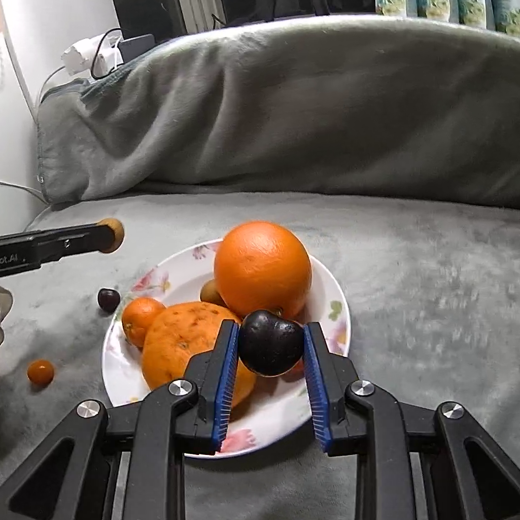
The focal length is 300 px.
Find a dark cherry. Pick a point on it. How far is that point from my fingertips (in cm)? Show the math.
Where the fingertips would meet: pixel (269, 337), depth ≈ 12.9 cm
Dark cherry: pixel (270, 343), depth ≈ 11.3 cm
Forward = object depth − fingertip depth = 11.3 − 12.9 = -1.6 cm
Right of the fingertips ≈ 0.0 cm
Down from the fingertips ≈ -0.2 cm
Total distance = √(forward² + right² + down²) = √((-1.6)² + 0.0² + (-0.2)²) = 1.6 cm
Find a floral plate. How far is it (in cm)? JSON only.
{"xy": [276, 408], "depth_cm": 16.1}
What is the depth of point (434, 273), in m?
0.230
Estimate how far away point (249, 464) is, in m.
0.149
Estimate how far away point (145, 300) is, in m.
0.204
